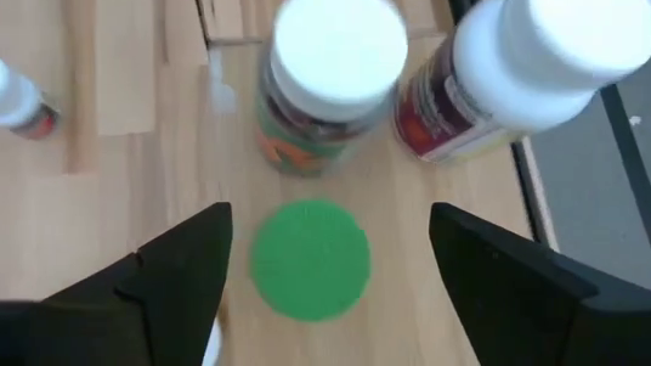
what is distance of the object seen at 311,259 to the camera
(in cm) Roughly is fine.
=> 14 cm
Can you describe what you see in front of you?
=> I see a light wooden surface with a green disc between two black gripper fingers, and a few white-capped bottles around it.
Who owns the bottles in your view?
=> I can't tell from the photo.
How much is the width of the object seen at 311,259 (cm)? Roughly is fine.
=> 4 cm
